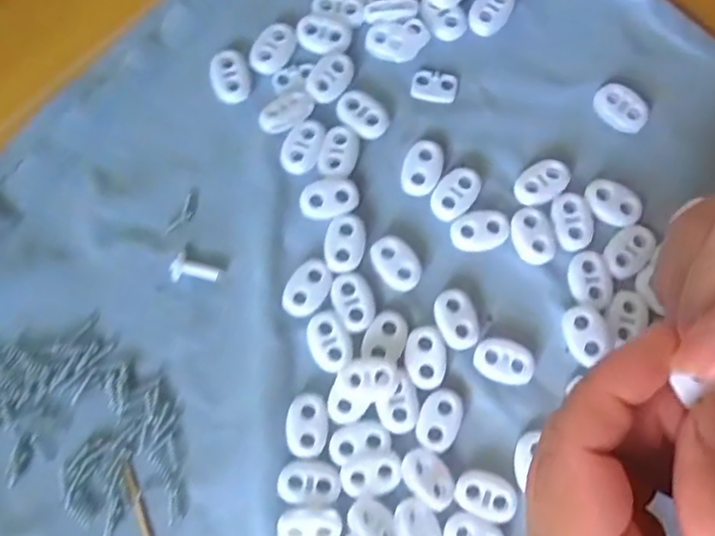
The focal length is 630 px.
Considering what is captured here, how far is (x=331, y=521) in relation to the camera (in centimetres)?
22.0

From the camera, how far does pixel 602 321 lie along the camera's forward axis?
231 millimetres

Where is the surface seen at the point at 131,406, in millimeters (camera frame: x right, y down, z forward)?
(-85, 52, 234)

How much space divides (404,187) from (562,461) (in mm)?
127

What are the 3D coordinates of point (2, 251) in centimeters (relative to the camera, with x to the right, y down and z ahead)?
(-13.8, -0.6, 24.2)

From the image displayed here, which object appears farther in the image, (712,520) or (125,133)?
(125,133)

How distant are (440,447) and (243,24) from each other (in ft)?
0.62

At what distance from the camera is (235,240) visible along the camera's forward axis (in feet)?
0.81

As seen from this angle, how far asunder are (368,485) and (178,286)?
0.10 m

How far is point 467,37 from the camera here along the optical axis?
25.9 cm

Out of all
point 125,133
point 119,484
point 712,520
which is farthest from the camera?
point 125,133

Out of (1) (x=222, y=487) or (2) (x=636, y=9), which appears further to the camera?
(2) (x=636, y=9)

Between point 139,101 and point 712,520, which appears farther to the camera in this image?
point 139,101

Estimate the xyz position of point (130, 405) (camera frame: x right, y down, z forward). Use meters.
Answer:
(-0.085, 0.051, 0.234)

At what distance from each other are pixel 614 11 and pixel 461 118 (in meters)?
0.08

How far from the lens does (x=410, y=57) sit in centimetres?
25.4

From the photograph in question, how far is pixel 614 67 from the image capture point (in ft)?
0.84

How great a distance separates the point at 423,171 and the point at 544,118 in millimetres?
56

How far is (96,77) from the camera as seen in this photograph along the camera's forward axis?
10.25 inches

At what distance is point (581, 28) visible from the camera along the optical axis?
26.1 centimetres

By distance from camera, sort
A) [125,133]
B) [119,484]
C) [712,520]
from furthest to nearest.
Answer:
1. [125,133]
2. [119,484]
3. [712,520]

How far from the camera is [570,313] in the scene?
23.4 centimetres

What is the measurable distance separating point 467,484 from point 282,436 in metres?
0.07
